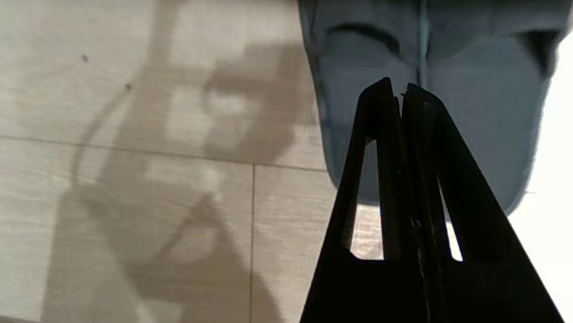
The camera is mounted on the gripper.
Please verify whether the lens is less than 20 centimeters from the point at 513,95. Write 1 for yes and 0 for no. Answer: 0
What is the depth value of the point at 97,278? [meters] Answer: 0.475
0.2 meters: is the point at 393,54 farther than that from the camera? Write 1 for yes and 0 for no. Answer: 1
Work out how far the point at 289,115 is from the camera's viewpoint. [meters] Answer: 0.391
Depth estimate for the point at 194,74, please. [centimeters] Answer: 39.5
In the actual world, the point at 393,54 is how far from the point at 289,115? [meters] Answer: 0.094
